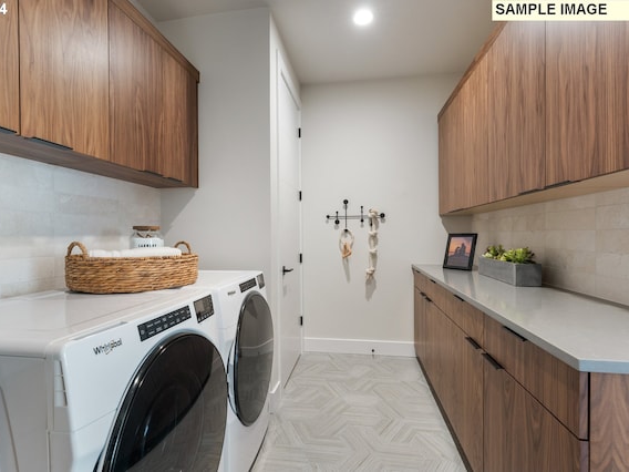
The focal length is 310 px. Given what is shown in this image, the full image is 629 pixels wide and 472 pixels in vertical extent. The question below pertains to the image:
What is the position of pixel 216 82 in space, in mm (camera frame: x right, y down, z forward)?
(-640, -1001, 2018)

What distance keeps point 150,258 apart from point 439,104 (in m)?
2.85

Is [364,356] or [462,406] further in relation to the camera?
[364,356]

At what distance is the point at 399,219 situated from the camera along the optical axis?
3.02 meters

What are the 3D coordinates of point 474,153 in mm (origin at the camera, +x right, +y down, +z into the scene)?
(1055, -545, 2061)

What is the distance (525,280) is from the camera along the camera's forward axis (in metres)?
1.71

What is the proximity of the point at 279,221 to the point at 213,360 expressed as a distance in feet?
4.09

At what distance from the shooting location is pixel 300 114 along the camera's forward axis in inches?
122

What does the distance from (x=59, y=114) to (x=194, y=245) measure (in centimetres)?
107

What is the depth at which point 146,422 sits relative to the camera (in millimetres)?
768

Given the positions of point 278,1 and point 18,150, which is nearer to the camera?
point 18,150

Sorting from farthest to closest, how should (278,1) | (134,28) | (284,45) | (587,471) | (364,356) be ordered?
(364,356)
(284,45)
(278,1)
(134,28)
(587,471)

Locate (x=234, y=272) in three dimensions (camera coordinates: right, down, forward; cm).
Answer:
(-46, 21, 178)

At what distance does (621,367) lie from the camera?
0.71 metres

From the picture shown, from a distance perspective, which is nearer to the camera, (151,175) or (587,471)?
(587,471)

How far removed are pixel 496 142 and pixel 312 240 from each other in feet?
5.93

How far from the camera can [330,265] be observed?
3092mm

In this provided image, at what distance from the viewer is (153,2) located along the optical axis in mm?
1909

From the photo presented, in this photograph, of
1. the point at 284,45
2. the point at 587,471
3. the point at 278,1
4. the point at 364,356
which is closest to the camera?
the point at 587,471

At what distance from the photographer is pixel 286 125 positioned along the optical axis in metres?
2.50

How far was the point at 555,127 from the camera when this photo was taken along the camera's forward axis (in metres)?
1.23

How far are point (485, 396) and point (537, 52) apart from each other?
1457mm

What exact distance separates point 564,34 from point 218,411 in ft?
6.24
